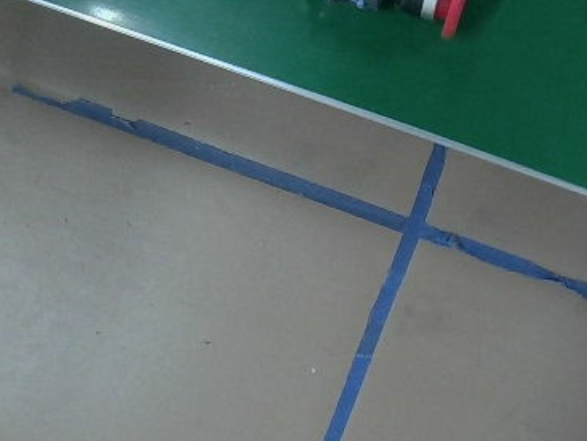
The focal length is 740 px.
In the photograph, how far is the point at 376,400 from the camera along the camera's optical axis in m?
0.451

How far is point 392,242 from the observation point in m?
0.442

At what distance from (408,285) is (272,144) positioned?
0.384ft

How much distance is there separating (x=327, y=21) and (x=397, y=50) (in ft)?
0.121

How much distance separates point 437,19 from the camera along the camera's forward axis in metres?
0.359

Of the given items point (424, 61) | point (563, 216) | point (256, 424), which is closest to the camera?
point (424, 61)

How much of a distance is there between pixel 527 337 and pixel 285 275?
15.3 cm

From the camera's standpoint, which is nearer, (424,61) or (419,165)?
(424,61)

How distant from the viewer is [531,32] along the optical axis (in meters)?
0.356

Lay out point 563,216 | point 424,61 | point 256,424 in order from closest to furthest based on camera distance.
1. point 424,61
2. point 563,216
3. point 256,424

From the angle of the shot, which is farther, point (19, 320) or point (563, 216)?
point (19, 320)

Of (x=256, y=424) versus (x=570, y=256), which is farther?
(x=256, y=424)

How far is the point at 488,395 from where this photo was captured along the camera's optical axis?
0.443 meters

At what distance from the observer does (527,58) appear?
0.357m

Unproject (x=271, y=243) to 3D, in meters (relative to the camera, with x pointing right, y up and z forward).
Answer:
(-0.013, -0.014, 0.450)

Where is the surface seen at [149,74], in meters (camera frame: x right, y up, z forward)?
(-0.083, 0.085, 0.449)

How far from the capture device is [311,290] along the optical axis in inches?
17.69

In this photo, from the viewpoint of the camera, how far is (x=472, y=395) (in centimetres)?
44.5

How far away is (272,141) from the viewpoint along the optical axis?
44.5 cm

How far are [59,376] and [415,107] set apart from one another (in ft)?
0.909

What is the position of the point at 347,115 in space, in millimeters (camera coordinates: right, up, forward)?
(32, 61, 439)

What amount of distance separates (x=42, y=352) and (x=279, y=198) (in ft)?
0.579

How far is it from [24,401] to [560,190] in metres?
0.355
